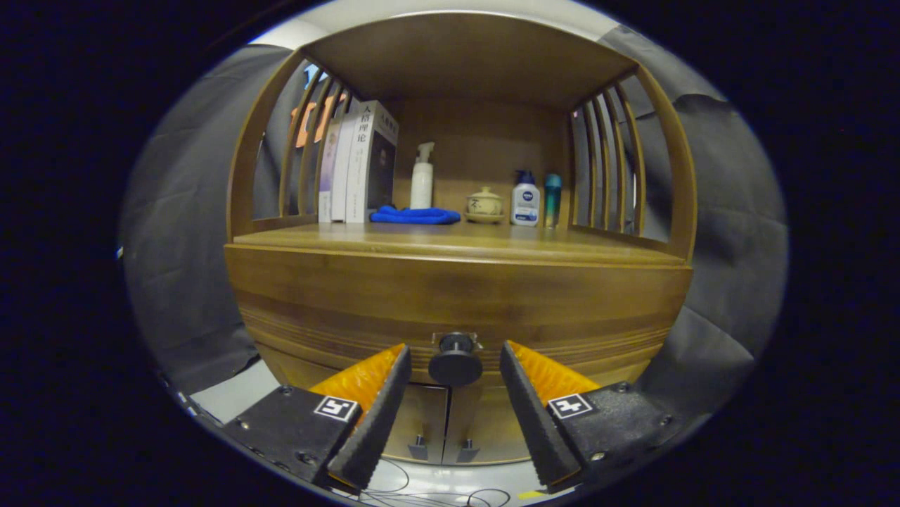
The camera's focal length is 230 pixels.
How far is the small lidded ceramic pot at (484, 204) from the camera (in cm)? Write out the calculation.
Real span ≈ 7.5 cm
Opposite edges: (467, 205), (503, 205)
Span in pixels = 503 - 467 = 36 px
Depth = focal length * real span / span in pixels = 230 * 7.5 / 36 = 47.9 cm
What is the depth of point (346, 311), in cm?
16.2
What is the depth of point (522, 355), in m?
0.125
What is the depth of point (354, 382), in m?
0.090
